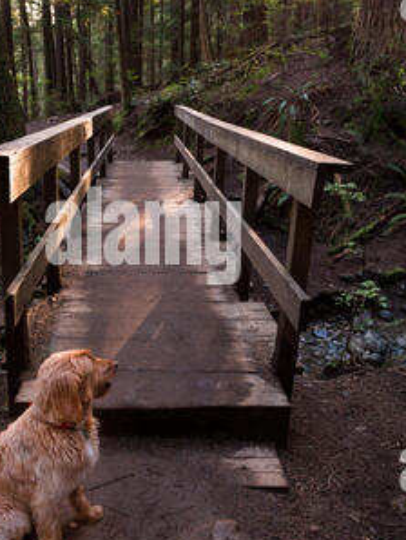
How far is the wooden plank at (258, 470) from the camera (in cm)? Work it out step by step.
Edge pixels: (221, 466), (283, 469)
Real size ≈ 33.5 cm
Size in the image = √((283 − 221)² + (469 − 466)²) = 62 px
Focal length ≈ 500 px
Depth = focal length × real size ÷ size in the image = 500 × 33.5 ÷ 62 = 270.2 cm
